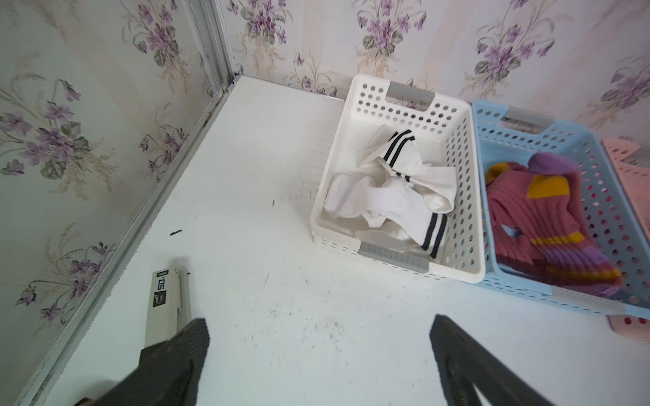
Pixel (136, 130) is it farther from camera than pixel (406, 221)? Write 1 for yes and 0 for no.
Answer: 1
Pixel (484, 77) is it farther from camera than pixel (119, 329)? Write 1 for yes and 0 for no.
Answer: 1
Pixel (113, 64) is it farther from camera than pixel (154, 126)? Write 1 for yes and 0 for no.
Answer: 0
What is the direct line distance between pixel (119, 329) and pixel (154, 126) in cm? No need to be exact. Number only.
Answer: 29
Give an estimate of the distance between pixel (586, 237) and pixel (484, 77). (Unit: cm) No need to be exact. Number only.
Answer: 30
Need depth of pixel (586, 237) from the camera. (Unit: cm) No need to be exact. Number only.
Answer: 33
